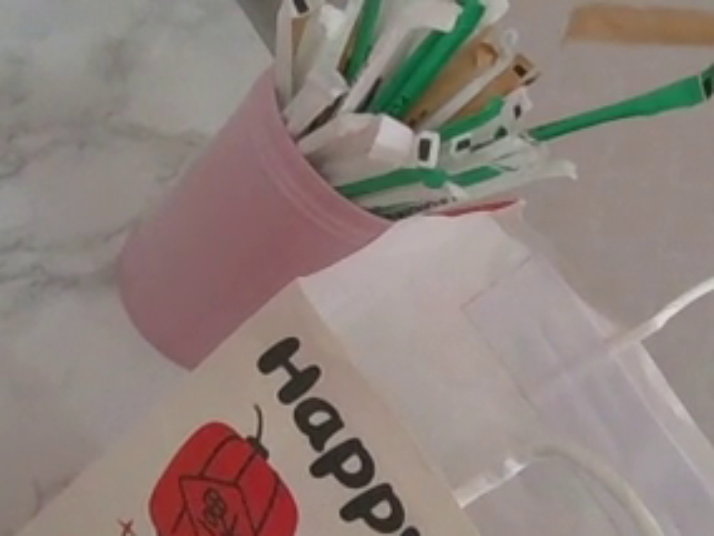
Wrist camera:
Operator: Which of the spot at pixel (x=214, y=293) or the spot at pixel (x=494, y=507) is the shorter distance from the camera? Answer in a sentence.
Robot: The closer one is the spot at pixel (x=494, y=507).
Operator: Could you estimate how far the spot at pixel (x=325, y=476) is from the camera? Tell me briefly.
Robot: Roughly 246 mm from the viewpoint.
Operator: Camera distance of the spot at pixel (x=325, y=44)? Tell me briefly.
Robot: 441 mm.
